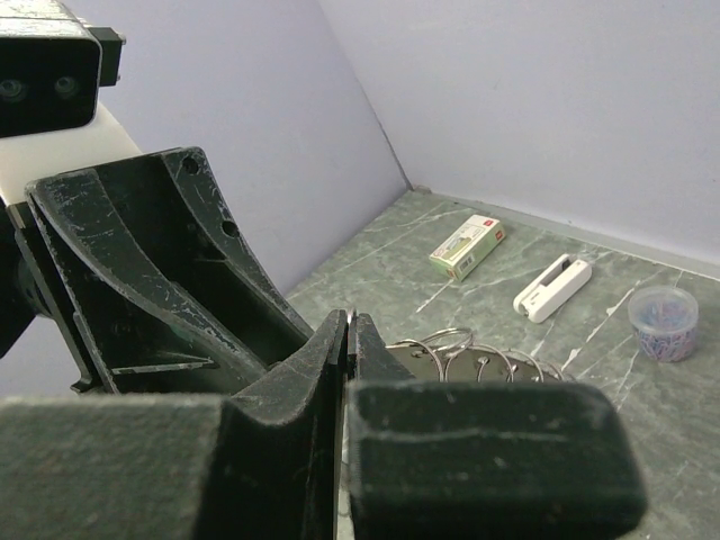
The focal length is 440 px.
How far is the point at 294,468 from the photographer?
0.172 feet

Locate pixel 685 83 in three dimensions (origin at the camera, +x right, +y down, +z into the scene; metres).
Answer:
(0.300, -0.173, 0.413)

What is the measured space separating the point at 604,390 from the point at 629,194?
0.254 m

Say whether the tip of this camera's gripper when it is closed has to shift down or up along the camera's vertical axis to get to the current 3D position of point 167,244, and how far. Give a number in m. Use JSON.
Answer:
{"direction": "up", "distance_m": 0.026}

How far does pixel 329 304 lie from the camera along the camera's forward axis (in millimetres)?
775

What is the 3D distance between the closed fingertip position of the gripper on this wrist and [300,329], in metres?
0.037

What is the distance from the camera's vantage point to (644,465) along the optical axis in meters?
0.397

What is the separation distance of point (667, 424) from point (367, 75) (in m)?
0.688

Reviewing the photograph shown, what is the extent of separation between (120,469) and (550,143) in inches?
25.47

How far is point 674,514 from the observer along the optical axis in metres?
0.362

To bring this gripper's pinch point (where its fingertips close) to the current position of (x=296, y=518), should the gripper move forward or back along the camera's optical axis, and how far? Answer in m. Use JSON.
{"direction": "back", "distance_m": 0.089}

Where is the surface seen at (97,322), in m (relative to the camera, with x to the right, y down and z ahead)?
(-0.104, 0.021, 0.168)

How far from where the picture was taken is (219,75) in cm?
70.0

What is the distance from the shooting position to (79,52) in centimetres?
16.0

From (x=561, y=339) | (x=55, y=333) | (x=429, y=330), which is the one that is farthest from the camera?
(x=55, y=333)

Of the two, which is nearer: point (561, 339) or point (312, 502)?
point (312, 502)

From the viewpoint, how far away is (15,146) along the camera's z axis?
0.166m

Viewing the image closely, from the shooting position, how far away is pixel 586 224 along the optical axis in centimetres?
64.5

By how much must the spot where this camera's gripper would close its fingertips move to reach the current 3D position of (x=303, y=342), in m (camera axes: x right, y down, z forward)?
(-0.023, 0.013, 0.025)

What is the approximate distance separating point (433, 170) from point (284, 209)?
0.976 feet

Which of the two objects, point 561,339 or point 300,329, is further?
point 561,339

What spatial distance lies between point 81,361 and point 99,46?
0.406 ft

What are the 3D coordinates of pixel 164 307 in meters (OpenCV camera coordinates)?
(-0.073, 0.015, 0.157)

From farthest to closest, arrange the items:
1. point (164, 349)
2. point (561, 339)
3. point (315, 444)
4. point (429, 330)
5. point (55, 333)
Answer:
point (55, 333), point (429, 330), point (561, 339), point (164, 349), point (315, 444)

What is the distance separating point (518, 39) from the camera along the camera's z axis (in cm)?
51.6

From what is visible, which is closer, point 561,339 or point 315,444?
point 315,444

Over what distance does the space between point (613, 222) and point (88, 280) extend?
629mm
